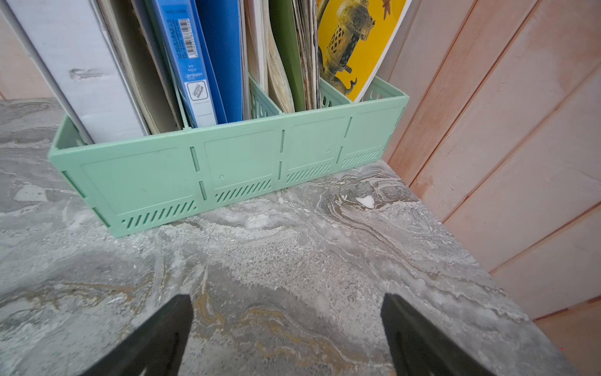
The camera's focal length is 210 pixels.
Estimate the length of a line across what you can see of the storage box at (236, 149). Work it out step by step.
Actual size ≈ 32.5 cm
Endpoints: (69, 182), (400, 117)
Size in the image = √((400 - 69)² + (182 - 117)²) = 337 px
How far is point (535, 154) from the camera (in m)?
0.21
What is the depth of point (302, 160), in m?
0.23
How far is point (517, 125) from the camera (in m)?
0.22
